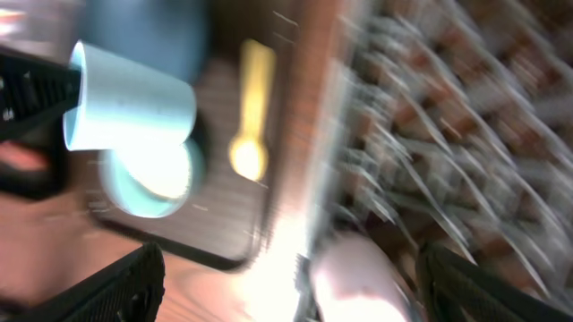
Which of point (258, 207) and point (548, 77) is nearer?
point (548, 77)

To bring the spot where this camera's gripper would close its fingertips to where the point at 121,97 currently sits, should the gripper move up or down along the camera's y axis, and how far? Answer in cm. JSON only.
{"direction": "up", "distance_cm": 7.7}

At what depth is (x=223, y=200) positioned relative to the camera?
375 mm

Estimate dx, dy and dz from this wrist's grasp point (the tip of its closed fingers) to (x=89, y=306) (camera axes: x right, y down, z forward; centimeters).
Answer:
(-4.1, -0.4, -3.4)

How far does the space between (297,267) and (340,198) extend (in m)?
0.101

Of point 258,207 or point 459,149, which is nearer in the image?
point 459,149

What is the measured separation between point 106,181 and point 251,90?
27.2 cm

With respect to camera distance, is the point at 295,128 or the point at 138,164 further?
the point at 138,164

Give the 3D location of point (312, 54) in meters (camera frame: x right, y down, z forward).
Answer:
(0.032, -0.120, 0.330)

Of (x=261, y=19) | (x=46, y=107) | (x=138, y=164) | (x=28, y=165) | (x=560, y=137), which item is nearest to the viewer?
(x=46, y=107)

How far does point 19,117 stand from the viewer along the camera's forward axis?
20.8 cm

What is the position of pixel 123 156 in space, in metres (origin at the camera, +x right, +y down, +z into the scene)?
(-0.210, -0.005, 0.379)

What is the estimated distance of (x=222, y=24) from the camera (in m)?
0.362

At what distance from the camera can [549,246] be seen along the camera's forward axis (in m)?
0.259

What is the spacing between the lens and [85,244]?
0.468 metres

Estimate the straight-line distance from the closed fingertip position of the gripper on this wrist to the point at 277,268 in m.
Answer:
0.283

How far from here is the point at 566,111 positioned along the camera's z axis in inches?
9.79

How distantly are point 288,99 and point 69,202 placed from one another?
40.8cm

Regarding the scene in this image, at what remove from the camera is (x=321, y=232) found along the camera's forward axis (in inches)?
11.04

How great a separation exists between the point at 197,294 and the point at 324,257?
230mm

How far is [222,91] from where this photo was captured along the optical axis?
36.7cm

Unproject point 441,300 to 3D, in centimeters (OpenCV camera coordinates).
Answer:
(4.5, 4.1, 8.2)

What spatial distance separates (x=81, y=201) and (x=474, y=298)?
544 millimetres

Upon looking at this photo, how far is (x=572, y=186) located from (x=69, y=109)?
1.394 feet

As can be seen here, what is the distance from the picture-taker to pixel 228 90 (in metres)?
0.364

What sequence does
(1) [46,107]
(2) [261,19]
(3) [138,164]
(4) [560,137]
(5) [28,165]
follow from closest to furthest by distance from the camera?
(1) [46,107] → (4) [560,137] → (2) [261,19] → (3) [138,164] → (5) [28,165]

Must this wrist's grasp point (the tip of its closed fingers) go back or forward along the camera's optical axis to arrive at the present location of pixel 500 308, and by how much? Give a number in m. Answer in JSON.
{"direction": "back", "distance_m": 0.036}
